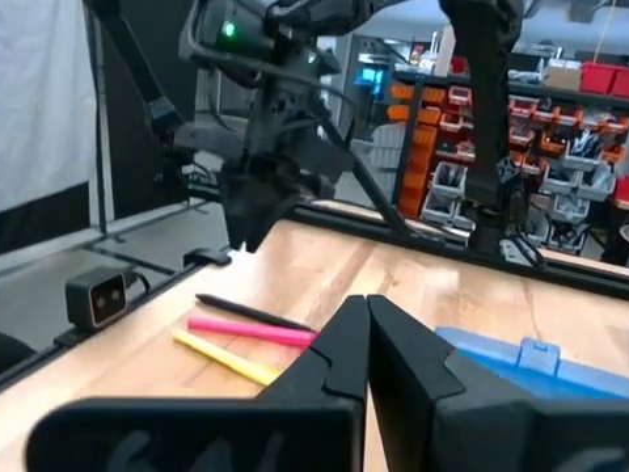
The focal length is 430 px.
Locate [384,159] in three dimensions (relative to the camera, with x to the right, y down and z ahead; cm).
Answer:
(40.4, -44.0, 243.4)

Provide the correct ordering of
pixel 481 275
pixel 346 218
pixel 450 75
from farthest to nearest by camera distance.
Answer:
pixel 450 75
pixel 346 218
pixel 481 275

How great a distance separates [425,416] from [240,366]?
32.6 centimetres

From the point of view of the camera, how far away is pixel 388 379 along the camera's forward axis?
0.08 meters

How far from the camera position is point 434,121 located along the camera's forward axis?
7.379 ft

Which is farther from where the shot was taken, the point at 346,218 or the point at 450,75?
the point at 450,75

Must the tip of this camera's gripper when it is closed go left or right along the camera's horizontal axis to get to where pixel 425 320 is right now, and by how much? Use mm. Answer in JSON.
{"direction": "right", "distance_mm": 117}

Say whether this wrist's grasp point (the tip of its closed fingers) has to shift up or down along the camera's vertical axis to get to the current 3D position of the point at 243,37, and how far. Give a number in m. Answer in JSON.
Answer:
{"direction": "up", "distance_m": 0.191}

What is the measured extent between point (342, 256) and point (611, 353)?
1.168ft

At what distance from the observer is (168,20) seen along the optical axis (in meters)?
2.43

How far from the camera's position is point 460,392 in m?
0.06

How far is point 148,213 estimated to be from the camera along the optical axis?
2748mm

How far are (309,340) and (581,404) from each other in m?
0.39

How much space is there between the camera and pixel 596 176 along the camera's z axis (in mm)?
1796

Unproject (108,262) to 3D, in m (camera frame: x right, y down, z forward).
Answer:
(-1.029, 0.134, 2.132)

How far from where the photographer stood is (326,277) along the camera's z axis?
56.5cm

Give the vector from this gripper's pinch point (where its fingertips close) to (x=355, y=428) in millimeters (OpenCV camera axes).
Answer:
(-9, -2, -73)

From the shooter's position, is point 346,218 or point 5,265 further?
point 5,265

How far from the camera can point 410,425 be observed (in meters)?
0.07

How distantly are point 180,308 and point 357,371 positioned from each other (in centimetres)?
41.1

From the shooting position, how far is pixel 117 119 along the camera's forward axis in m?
2.32

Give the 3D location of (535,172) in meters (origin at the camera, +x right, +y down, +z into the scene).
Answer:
(1.012, -0.291, 1.919)

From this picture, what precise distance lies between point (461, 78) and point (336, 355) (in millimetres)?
2352

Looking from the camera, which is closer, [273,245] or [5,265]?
[273,245]

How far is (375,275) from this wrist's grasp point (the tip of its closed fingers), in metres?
0.49

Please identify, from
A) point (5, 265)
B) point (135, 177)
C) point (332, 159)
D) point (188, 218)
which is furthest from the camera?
point (188, 218)

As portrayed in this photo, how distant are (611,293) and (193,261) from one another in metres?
0.61
